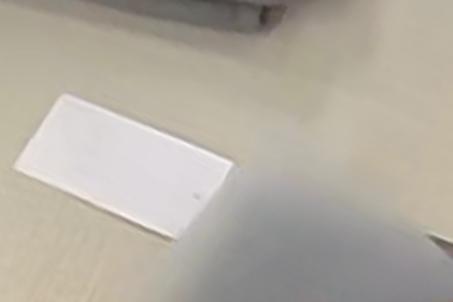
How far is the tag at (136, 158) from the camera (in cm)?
67.6
